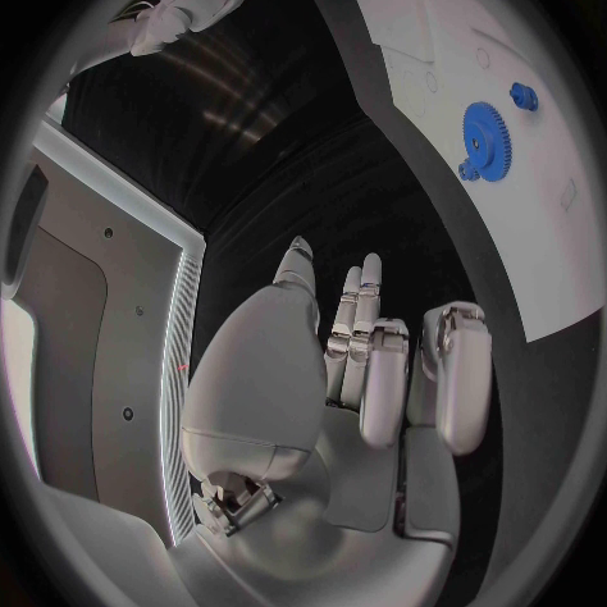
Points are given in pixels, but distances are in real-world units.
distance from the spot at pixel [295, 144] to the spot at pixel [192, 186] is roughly 85 cm
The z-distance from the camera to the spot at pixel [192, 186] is 110 cm.
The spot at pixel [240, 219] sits 116 cm from the camera.
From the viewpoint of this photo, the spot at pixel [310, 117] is 80 cm away.
